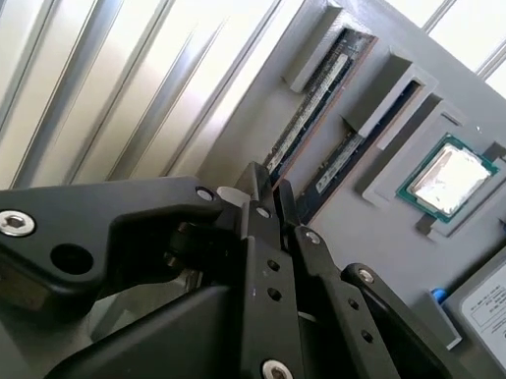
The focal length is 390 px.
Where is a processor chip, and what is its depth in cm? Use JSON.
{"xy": [452, 172], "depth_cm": 18.8}
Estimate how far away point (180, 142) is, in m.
0.193
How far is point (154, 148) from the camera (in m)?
0.194
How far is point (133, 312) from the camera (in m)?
0.244
